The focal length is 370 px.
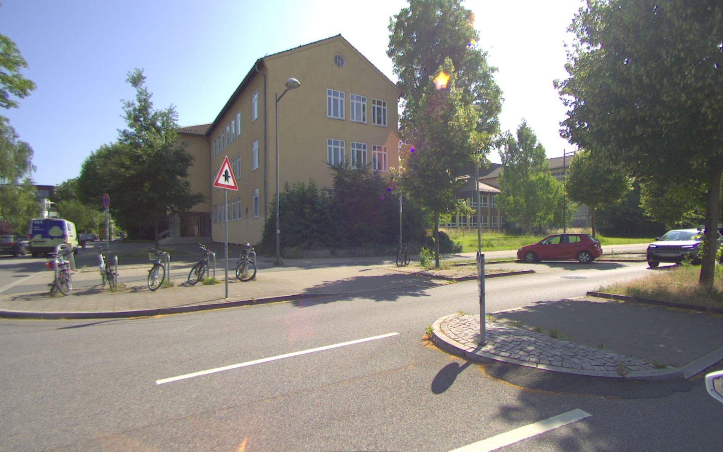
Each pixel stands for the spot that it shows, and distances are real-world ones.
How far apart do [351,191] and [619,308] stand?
16395 mm

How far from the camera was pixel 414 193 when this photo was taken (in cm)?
1393

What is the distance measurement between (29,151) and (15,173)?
9.31 feet

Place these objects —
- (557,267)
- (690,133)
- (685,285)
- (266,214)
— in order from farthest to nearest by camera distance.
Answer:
(266,214), (557,267), (685,285), (690,133)

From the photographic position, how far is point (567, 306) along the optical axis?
6748mm

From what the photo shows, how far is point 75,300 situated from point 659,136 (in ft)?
41.0

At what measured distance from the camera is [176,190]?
2423 centimetres

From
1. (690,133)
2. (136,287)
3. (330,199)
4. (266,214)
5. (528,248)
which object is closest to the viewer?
(690,133)

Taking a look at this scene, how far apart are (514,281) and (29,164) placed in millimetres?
53523

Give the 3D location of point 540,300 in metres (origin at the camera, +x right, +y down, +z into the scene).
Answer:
(3.43, 1.33, 7.22)

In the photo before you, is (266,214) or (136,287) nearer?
(136,287)

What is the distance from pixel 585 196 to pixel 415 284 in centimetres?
1505

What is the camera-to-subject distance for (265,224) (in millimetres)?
22588

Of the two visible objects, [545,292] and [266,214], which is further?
[266,214]

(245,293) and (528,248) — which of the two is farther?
(528,248)

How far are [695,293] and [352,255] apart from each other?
1410 centimetres

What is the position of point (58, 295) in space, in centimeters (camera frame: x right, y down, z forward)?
(-716, 149, 866)

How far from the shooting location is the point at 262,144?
84.3 ft

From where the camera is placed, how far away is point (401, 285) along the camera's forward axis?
10136 mm

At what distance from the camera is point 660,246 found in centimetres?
1506

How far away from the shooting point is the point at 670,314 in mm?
6033

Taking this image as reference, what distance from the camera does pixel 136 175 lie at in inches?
861

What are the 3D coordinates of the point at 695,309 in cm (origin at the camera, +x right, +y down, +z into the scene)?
(567, 133, 635)
